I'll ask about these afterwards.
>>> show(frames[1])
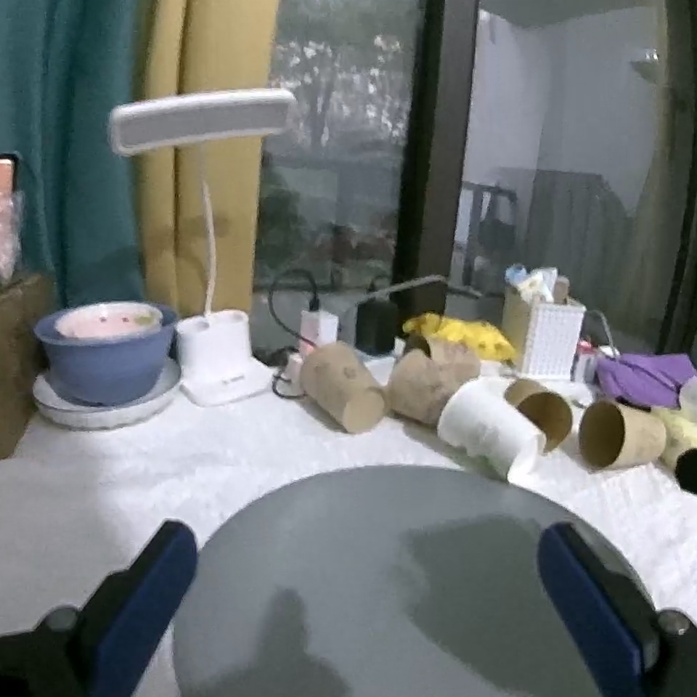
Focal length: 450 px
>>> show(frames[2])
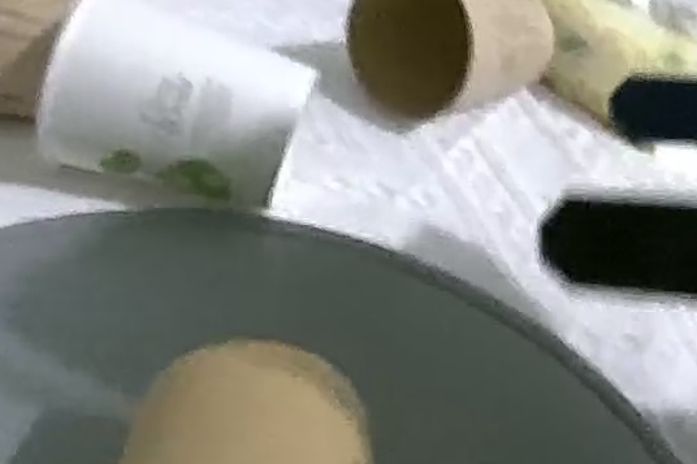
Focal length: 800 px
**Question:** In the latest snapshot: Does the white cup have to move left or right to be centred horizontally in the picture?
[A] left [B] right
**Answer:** B

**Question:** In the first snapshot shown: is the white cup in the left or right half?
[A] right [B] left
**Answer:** A

